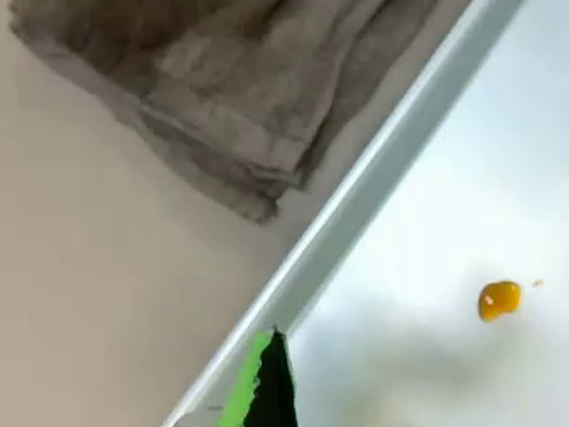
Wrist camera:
Question: Work out how far the point at (503, 53) is from the camera's viewpoint. Report lengths in cm. Answer in JSON.
Answer: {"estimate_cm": 24.5}

Question: Looking at this photo, what's the depth of the point at (169, 134)? Report lengths in cm. Answer in JSON.
Answer: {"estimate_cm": 24.5}

Question: Give an estimate of the distance between the point at (147, 385) and the point at (174, 9). Report lengths in cm. Answer in JSON.
Answer: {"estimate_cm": 15.8}

Question: The point at (169, 134) to the point at (130, 362), how far? Report lengths in cm. Answer in JSON.
Answer: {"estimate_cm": 9.7}

Question: How much distance separates the camera from the point at (559, 297)? Report lengths in cm. Answer in JSON.
Answer: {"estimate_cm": 23.6}

